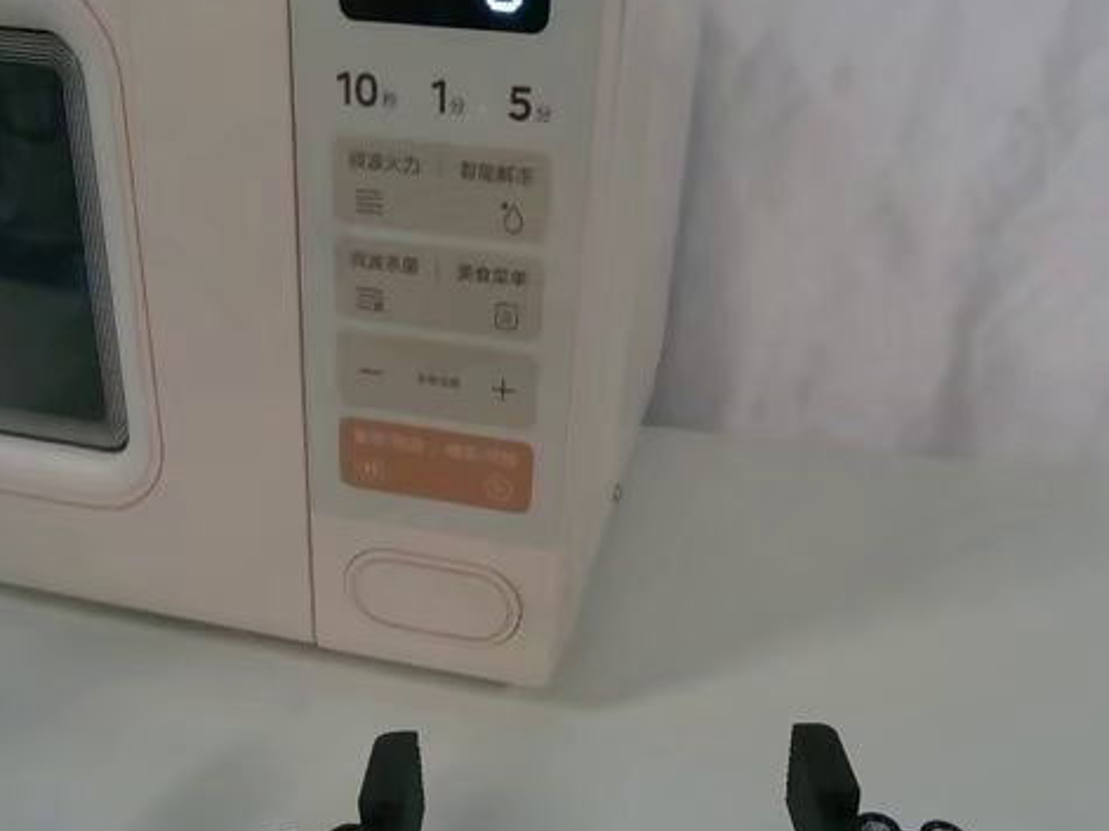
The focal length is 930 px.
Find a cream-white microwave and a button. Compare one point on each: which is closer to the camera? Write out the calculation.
Cream-white microwave: pixel (246, 201), depth ≈ 25.1 cm
Button: pixel (460, 601), depth ≈ 29.0 cm
Depths: 25.1 < 29.0
Closer: cream-white microwave
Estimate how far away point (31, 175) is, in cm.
26.6
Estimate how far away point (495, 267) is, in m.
0.244
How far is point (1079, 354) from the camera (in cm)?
56.5
